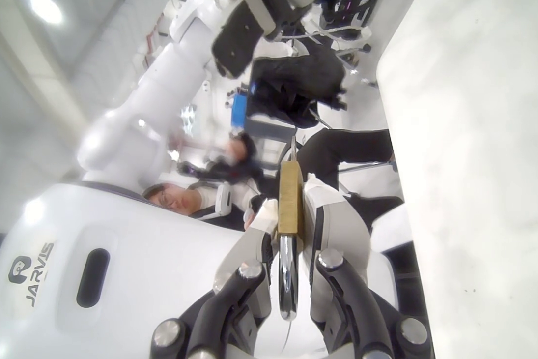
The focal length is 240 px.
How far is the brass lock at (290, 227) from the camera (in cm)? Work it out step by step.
True size ≈ 7.4 cm
Edges: (290, 160), (290, 320)
Size in pixels = 320 − 160 = 160 px
Depth = focal length × true size / size in pixels = 240 × 7.4 / 160 = 11.1 cm
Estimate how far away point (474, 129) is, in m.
0.249
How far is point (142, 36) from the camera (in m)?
3.872
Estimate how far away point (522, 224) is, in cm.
19.4
